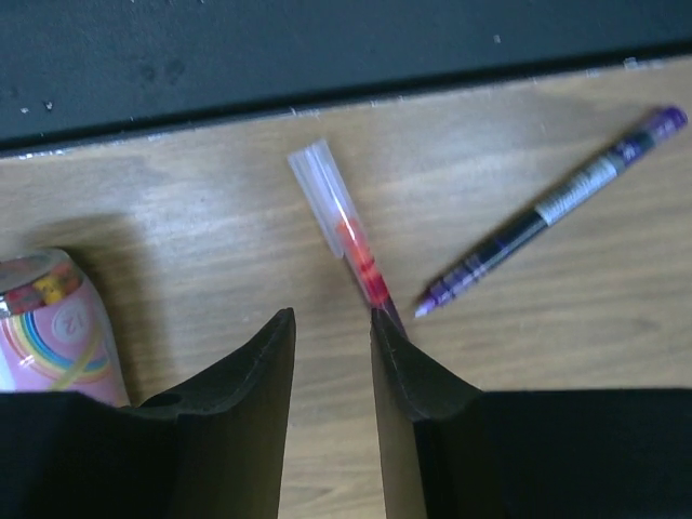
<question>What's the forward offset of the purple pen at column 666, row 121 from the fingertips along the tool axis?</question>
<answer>around 5.2 centimeters</answer>
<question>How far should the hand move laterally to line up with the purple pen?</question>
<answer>11.9 centimeters to the right</answer>
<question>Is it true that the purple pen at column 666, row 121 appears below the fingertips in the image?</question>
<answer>no</answer>
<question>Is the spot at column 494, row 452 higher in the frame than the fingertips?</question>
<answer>no</answer>
